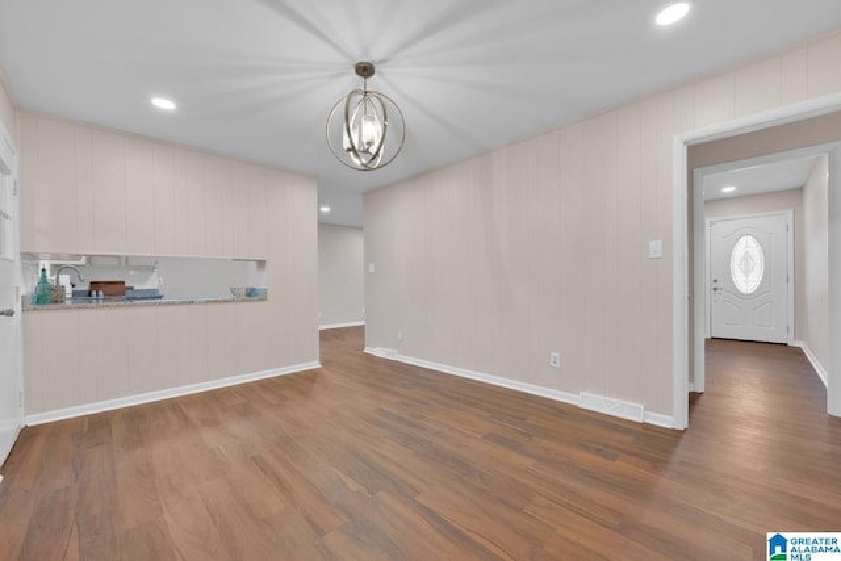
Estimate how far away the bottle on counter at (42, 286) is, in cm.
288.3
